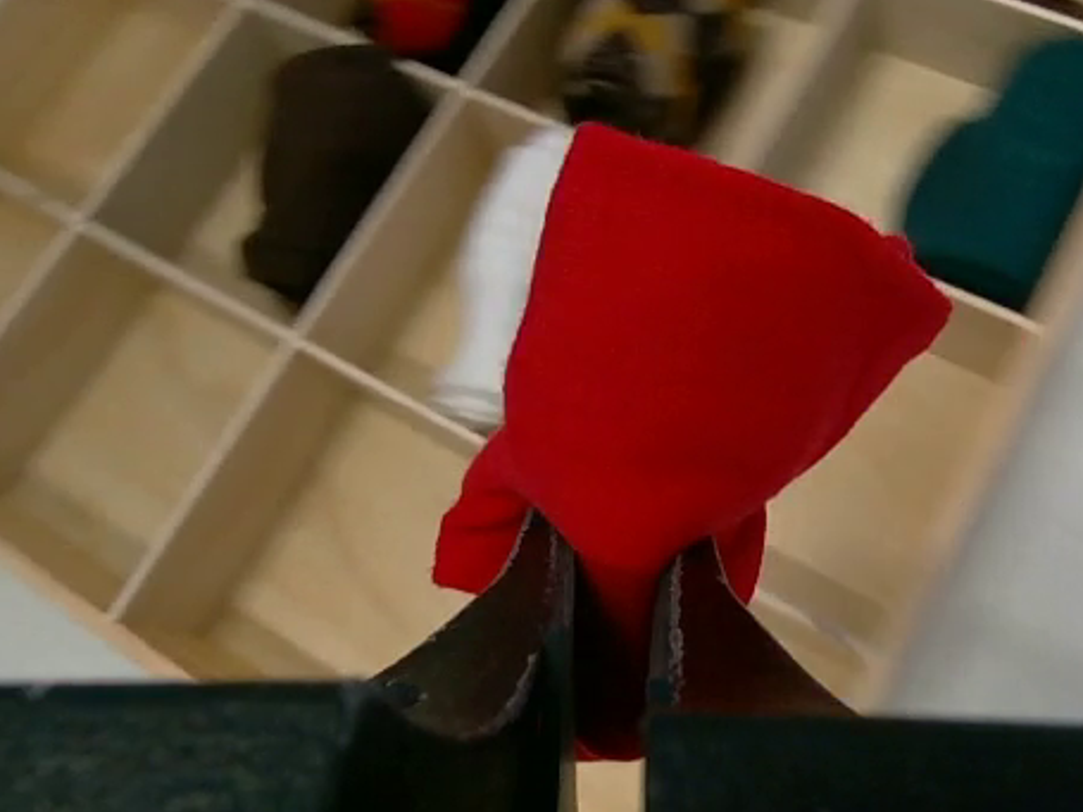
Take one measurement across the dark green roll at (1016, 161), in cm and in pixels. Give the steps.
Physical size ≈ 4.8 cm
Edges: (952, 130), (1080, 192)
Size in pixels = √((1080 − 952)² + (192 − 130)²) = 142 px
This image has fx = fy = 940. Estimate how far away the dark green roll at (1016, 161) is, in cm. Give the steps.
Distance = focal length × physical size / size in pixels = 940 × 4.8 / 142 = 31.8 cm
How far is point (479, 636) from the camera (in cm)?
9.2
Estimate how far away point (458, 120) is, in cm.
34.1
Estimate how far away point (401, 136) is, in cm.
34.6
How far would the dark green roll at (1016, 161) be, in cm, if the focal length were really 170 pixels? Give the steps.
Distance = focal length × physical size / size in pixels = 170 × 4.8 / 142 = 5.7 cm
